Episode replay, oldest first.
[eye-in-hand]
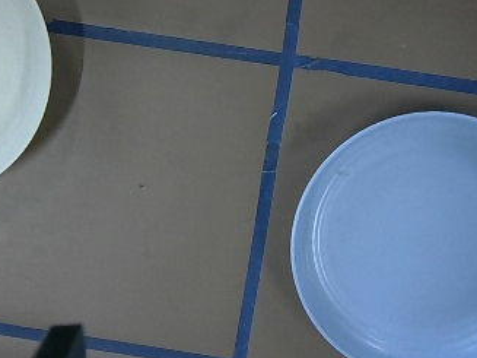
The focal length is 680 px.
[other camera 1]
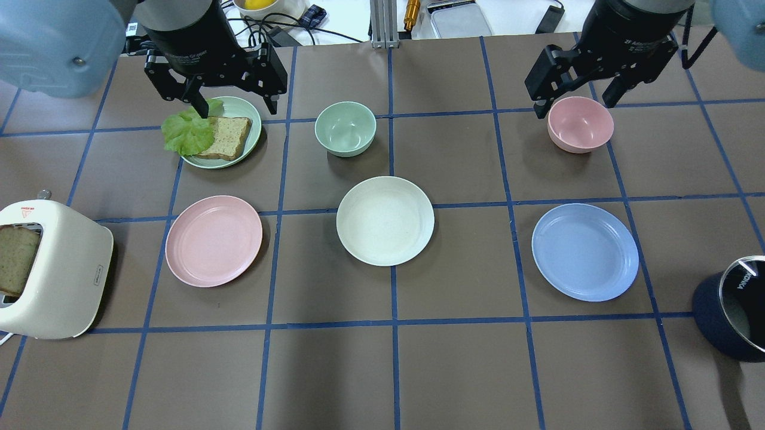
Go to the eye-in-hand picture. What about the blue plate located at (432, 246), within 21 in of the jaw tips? yes
